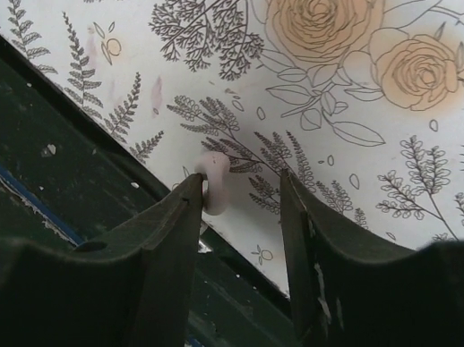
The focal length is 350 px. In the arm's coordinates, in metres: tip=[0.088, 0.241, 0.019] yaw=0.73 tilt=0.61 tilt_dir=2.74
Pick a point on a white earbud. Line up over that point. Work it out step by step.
White earbud: at (213, 164)
Going straight down, the gripper lands at: (247, 172)
Error right in the picture ≈ -0.013 m
Error up in the picture ≈ 0.005 m
Picture right, in the arm's axes = (cos(yaw), sin(yaw)) = (cos(0.73), sin(0.73)) = (0.745, 0.667)
Picture up, in the arm's axes = (-sin(yaw), cos(yaw)) = (-0.667, 0.745)
Move = error right × picture right + error up × picture up = -0.013 × (0.745, 0.667) + 0.005 × (-0.667, 0.745) = (-0.013, -0.005) m
New position = tip + move = (0.088, 0.241) + (-0.013, -0.005) = (0.075, 0.236) m
Length of the move = √((-0.013)² + (-0.005)²) = 0.014 m
Lined up to begin with (within 0.02 m)? 0.014 < 0.02, so yes
